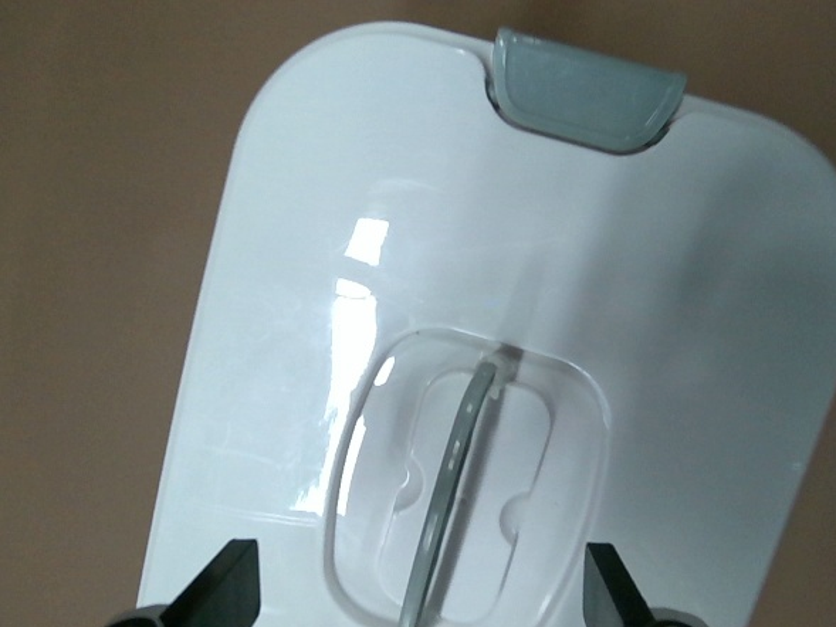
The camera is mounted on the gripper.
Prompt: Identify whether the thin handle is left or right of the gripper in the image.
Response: Relative to my fingers, the thin handle is on my right.

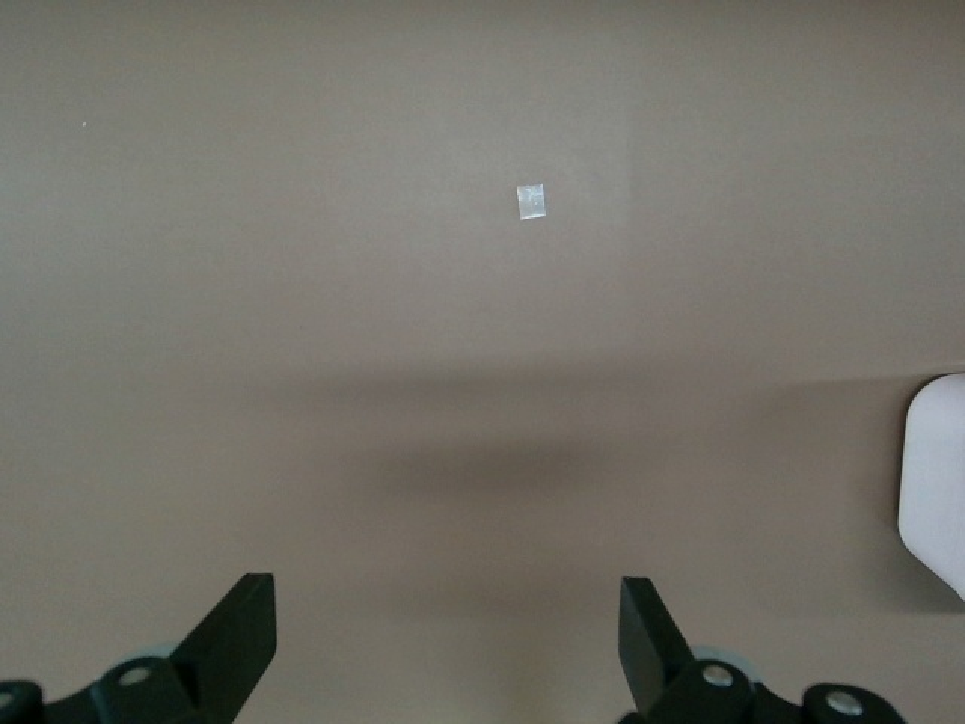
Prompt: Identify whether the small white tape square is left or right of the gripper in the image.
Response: Relative to my fingers, the small white tape square is on my right.

